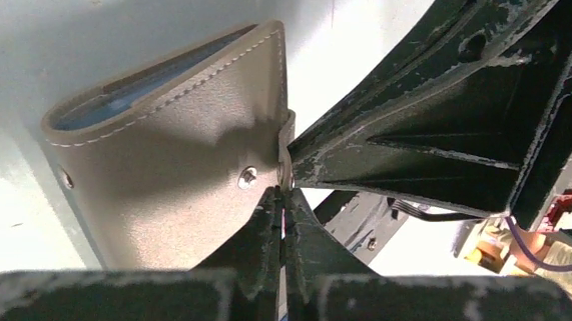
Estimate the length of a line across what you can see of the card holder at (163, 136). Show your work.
Physical size ≈ 7.6 cm
Edges: (75, 203), (288, 117)
Size in pixels = √((288 − 75)² + (203 − 117)²) = 230 px
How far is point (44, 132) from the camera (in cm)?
9.9
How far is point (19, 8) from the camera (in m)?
0.090
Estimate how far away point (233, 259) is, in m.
0.085
